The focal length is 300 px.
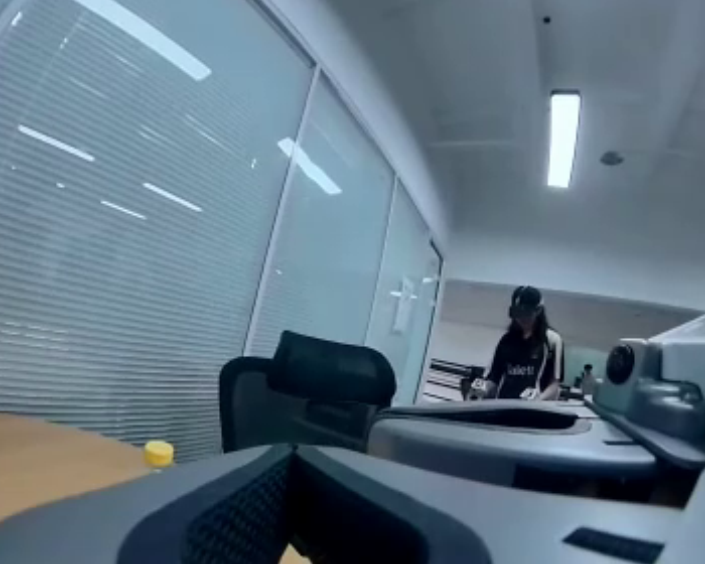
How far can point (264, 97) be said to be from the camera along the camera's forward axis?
109.6 centimetres

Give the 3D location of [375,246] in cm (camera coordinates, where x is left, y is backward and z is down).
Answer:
(-15.9, -208.8, -24.0)

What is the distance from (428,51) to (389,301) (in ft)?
6.95

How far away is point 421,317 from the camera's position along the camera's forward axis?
10.918 feet

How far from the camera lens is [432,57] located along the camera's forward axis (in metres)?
2.31

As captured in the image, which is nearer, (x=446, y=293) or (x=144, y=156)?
(x=144, y=156)

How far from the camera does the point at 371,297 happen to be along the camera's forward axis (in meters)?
2.10

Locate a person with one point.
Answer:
(524, 349)

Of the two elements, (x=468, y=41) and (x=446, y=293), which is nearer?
(x=468, y=41)

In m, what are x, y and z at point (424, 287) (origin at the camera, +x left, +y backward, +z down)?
(-0.752, -3.224, 0.050)

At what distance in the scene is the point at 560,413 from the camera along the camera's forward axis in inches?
4.73

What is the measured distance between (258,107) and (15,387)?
1228mm

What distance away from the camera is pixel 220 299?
100.1 cm

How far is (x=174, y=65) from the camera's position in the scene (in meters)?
0.74

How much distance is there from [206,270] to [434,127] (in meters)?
2.95

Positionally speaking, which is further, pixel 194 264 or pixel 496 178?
pixel 496 178

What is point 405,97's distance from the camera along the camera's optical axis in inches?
94.84

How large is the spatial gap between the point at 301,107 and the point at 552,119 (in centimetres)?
182.2
